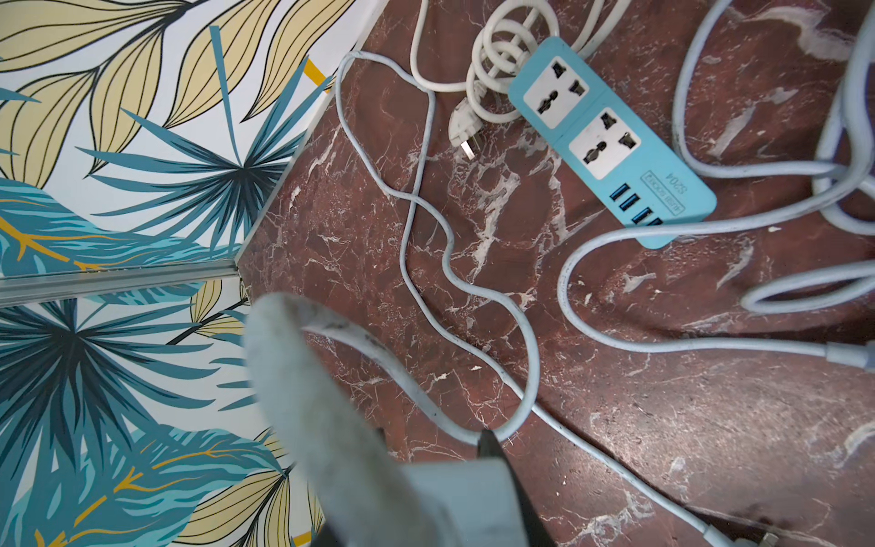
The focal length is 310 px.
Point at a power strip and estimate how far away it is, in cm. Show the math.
Pixel: (645, 185)
Endpoints: (526, 64), (682, 223)
Size in the image = √((682 - 526)² + (223 - 64)²) = 223 px
True size ≈ 15.4 cm
Depth = focal length × true size / size in the image = 310 × 15.4 / 223 = 21.4 cm
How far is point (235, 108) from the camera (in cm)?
44.2
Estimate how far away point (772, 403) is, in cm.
21.5
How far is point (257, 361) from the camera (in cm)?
6.5
